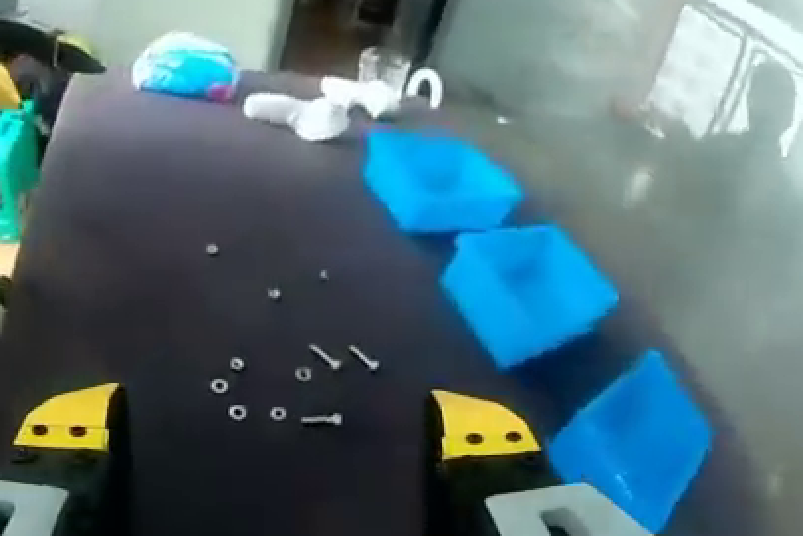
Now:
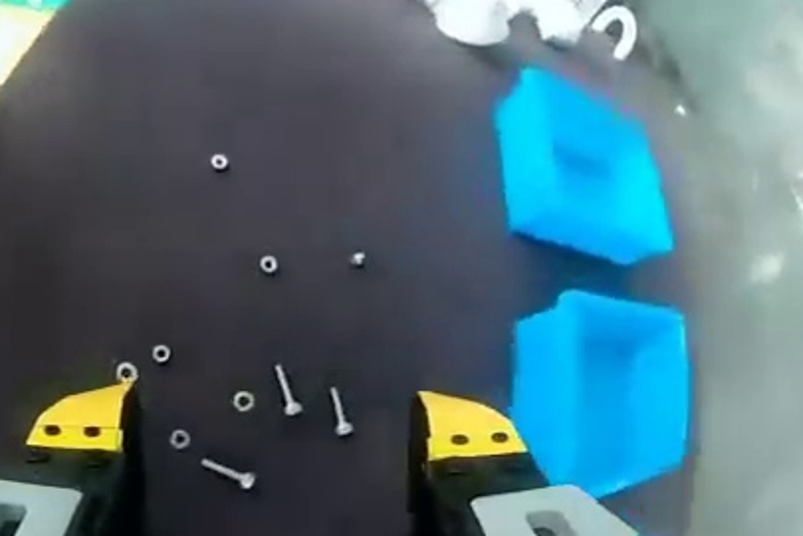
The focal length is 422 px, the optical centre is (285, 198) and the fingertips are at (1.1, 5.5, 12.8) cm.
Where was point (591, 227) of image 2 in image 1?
[457, 205]
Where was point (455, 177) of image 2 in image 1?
[354, 217]
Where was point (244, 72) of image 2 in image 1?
[195, 199]
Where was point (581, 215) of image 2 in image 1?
[447, 201]
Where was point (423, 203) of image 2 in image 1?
[342, 236]
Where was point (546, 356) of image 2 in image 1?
[471, 282]
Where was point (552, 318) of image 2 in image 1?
[460, 259]
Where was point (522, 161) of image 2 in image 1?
[392, 191]
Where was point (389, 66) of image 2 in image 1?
[282, 170]
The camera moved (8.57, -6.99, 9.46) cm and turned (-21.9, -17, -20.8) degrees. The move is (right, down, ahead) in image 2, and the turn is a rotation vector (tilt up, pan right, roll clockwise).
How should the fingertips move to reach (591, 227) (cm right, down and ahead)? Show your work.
In image 1: (457, 205)
Lens distortion: large, but it mostly cancels out here
Corrected for the turn = (457, 205) rotated by (21.9, 17, 20.8) degrees = (654, 129)
Parallax in y = 129 - 227 = -98 px
Pixels from centre = 129 - 198 = -69 px
Depth = (focal length * move down - pixels from centre * move ahead) / parallax = (422 * (-6.99) - (-69) * 9.46) / (-98) = (-2949.78 - (-652.74)) / (-98) = -2297.04 / (-98) = 23.4 cm
Right of the camera ~ 21.1 cm
Down from the camera ~ 2.0 cm
Offset = (right, down, depth) - fingertips = (21.1, 2.0, 23.4) - (1.1, 5.5, 12.8) = (20.0, -3.5, 10.6) cm
Would closing now pinch that exact spot? no
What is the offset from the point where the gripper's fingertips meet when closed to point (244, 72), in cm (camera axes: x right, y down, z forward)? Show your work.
In image 1: (195, 199)
Lens distortion: small
Corrected for the turn = (195, 199) rotated by (21.9, 17, 20.8) degrees = (355, 22)
Parallax in x = 355 - 244 = 111 px
Pixels from centre = 355 - 285 = 70 px
Depth = (focal length * move right - pixels from centre * move ahead) / parallax = (422 * 8.57 - 70 * 9.46) / 111 = (3616.54 - 662.2) / 111 = 2954.34 / 111 = 26.6 cm
Right of the camera ~ -2.7 cm
Down from the camera ~ -8.2 cm
Offset = (right, down, depth) - fingertips = (-2.7, -8.2, 26.6) - (1.1, 5.5, 12.8) = (-3.8, -13.7, 13.8) cm
Would closing now pinch that exact spot? no
